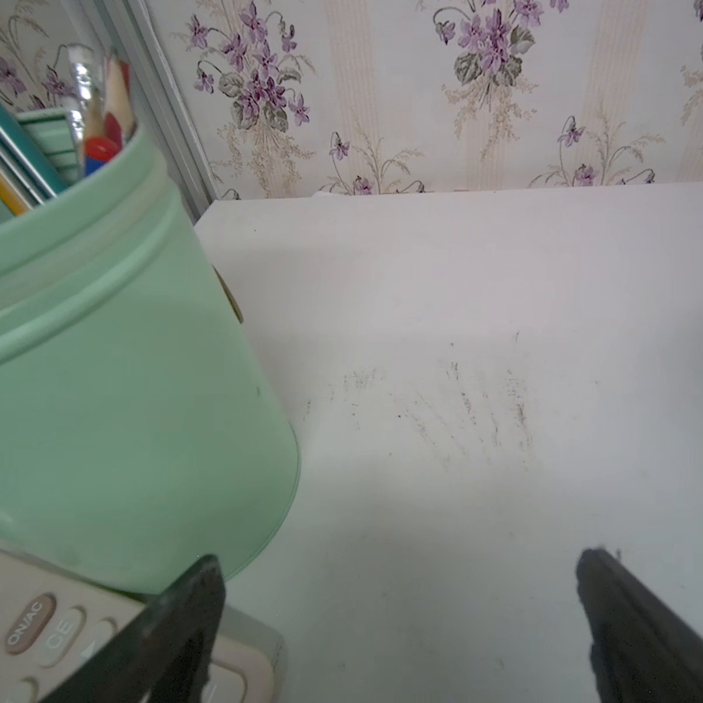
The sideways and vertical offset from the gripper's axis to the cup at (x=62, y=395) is 8.5 cm left and 3.4 cm up.
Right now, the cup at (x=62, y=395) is 9.4 cm from the gripper tips.
